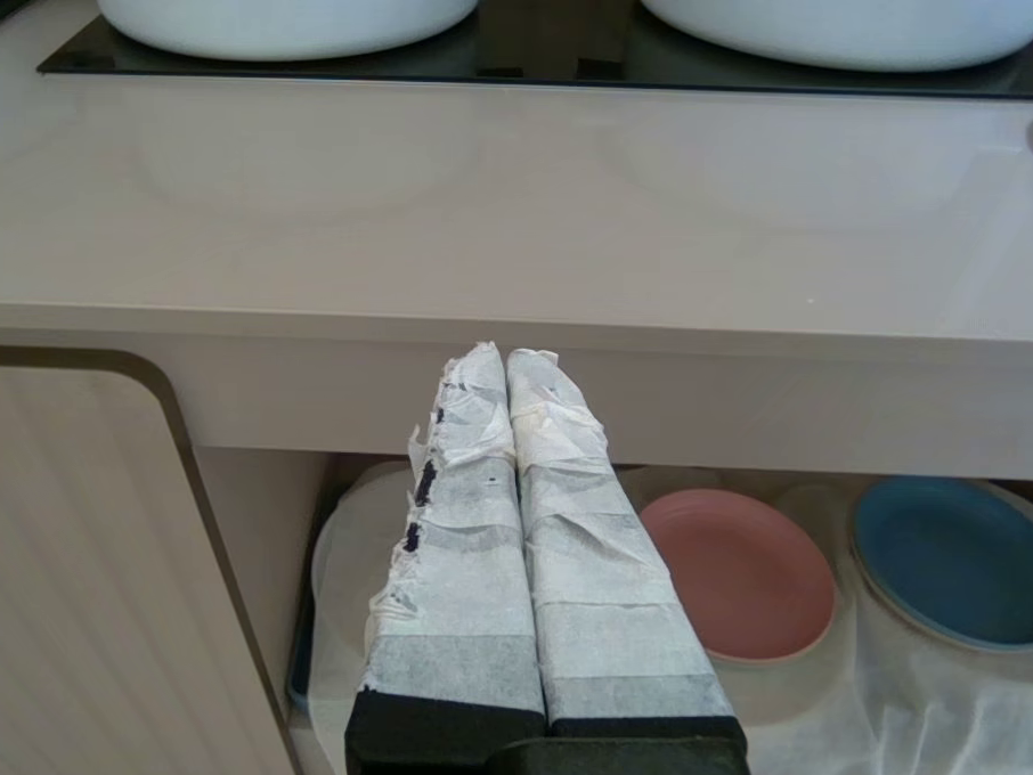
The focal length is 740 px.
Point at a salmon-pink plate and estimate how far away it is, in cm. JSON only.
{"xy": [747, 562], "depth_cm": 74.2}
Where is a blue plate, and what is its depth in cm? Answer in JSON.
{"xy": [960, 560], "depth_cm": 73.0}
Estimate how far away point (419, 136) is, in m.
0.462
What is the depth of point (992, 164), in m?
0.444
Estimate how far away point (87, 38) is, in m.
0.579
